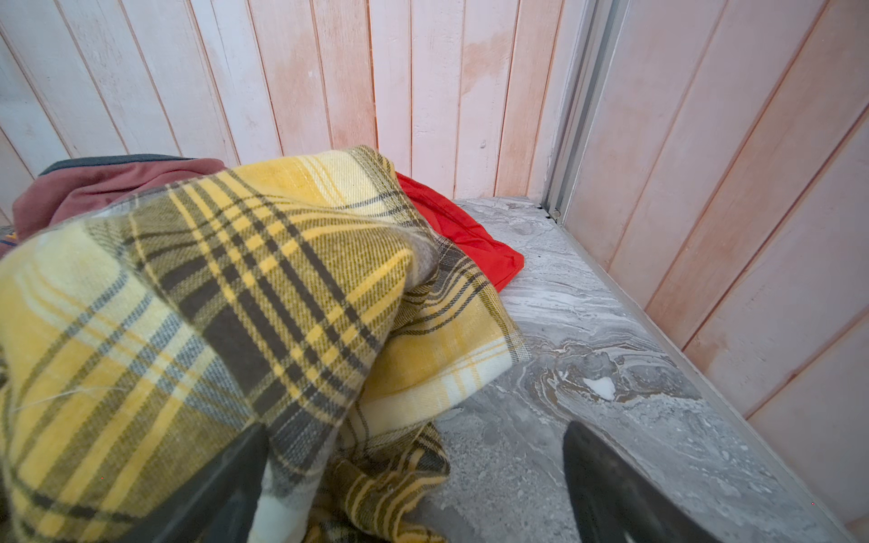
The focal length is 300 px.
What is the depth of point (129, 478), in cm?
9.6
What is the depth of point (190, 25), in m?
0.352
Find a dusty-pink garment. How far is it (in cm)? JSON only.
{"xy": [68, 193], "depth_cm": 25.8}
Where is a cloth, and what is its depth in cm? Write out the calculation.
Pixel: (499, 261)
Opposite edges: (412, 179), (514, 277)
Span in the image = sqrt((514 - 412)^2 + (277 - 179)^2) = 141 px
Physical span: about 13.3 cm
Depth = focal length * physical span / span in the image = 300 * 13.3 / 141 = 28.3 cm
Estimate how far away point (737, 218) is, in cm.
24.9
